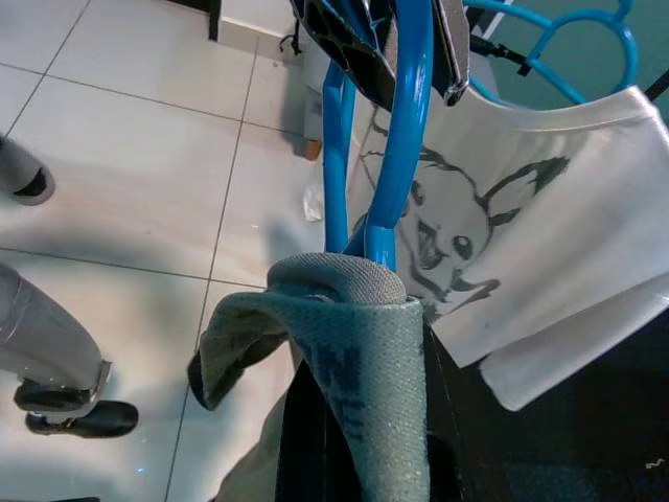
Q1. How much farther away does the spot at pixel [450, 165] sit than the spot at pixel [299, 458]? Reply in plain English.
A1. The spot at pixel [450, 165] is farther by 39.3 centimeters.

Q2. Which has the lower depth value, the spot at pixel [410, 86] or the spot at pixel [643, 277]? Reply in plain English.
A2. It's the spot at pixel [410, 86].

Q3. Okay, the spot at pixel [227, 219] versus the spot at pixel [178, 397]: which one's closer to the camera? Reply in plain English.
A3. That's the spot at pixel [178, 397].

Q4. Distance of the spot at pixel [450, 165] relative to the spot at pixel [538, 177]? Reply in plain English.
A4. The distance is about 11.0 centimeters.

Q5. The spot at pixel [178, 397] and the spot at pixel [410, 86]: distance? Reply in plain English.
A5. Just about 92.7 centimeters.

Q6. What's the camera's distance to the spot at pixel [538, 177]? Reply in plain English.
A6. Roughly 36.5 centimeters from the viewpoint.

